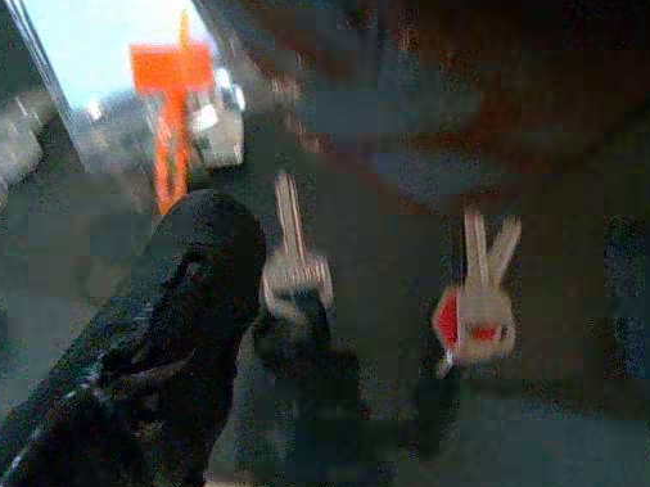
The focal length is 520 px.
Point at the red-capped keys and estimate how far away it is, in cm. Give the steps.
Location: (475, 303)
Endpoints: (472, 363), (479, 212)
Apparent size = sqrt((479 - 472)^2 + (363 - 212)^2) = 151 px
Real size ≈ 5.2 cm
Depth = focal length * real size / apparent size = 520 * 5.2 / 151 = 17.9 cm
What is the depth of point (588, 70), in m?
0.218
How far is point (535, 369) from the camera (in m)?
0.175
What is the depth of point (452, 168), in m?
0.194
